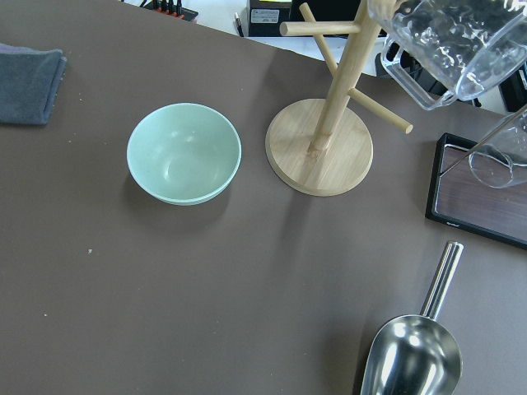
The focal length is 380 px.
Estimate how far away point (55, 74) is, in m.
0.54
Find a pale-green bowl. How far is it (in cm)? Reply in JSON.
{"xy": [184, 152], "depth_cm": 50.1}
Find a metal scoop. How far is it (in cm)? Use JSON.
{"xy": [414, 358], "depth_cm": 41.9}
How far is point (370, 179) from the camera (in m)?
0.52
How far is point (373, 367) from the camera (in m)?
0.41
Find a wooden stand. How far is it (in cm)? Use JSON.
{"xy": [319, 147], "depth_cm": 51.3}
